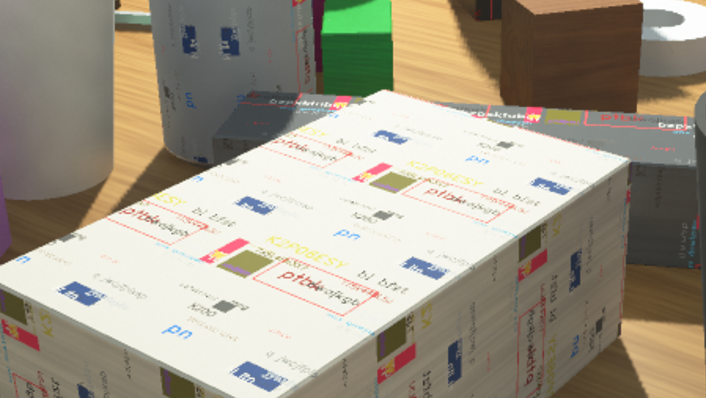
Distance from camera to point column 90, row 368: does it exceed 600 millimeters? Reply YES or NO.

NO

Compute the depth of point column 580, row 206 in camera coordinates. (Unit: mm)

359 millimeters

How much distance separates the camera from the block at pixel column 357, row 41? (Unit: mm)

541 millimeters

